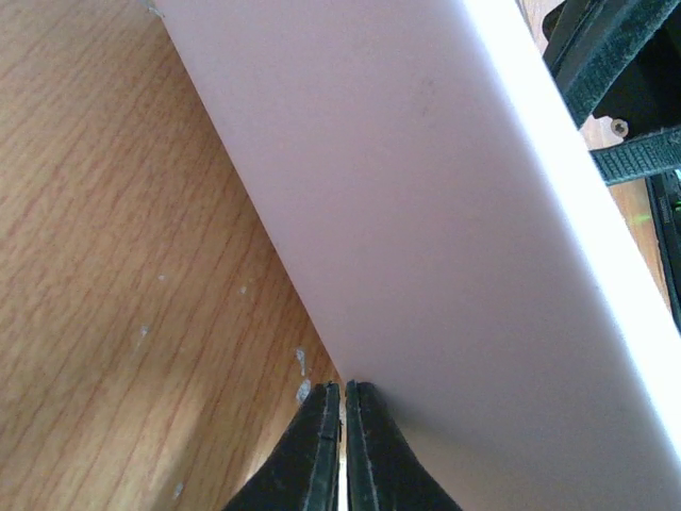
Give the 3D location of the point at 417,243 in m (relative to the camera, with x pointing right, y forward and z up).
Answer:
(0.012, 0.064, 0.002)

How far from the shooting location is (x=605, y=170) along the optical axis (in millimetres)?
108

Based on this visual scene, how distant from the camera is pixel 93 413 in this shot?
0.264 feet

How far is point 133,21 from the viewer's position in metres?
0.112

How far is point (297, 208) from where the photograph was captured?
0.082 m

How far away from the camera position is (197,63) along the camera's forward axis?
8.7 centimetres

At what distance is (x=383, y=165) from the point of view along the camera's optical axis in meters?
0.061

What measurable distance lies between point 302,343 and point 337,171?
0.199 feet

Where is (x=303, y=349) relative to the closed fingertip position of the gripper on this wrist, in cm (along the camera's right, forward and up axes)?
(-1.0, 2.0, 0.9)

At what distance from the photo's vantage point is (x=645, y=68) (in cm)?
12.8

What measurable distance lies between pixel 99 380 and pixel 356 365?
0.054 metres

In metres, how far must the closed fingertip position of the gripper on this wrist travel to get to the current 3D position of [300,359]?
0.023

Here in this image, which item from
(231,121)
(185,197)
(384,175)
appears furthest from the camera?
(185,197)

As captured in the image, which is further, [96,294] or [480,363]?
[96,294]

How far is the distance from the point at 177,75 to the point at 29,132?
1.66 inches

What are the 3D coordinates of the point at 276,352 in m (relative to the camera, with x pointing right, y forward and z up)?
(-0.016, 0.109, -0.025)

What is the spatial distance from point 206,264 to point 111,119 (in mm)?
42

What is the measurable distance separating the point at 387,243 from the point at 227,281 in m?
0.053

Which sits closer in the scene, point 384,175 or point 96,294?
point 384,175

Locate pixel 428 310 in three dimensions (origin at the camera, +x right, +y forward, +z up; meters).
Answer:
(0.015, 0.069, -0.009)

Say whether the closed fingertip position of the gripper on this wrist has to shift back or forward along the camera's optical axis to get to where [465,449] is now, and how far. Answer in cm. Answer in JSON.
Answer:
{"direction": "back", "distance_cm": 1.8}

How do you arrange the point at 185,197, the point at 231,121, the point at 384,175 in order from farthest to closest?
the point at 185,197, the point at 231,121, the point at 384,175

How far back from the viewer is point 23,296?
0.259 ft

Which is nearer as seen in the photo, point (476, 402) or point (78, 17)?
point (476, 402)

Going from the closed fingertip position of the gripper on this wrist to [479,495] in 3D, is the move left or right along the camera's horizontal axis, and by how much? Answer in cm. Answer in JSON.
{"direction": "right", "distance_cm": 2.6}

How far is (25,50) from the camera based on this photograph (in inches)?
3.63

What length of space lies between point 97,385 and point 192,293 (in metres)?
0.028
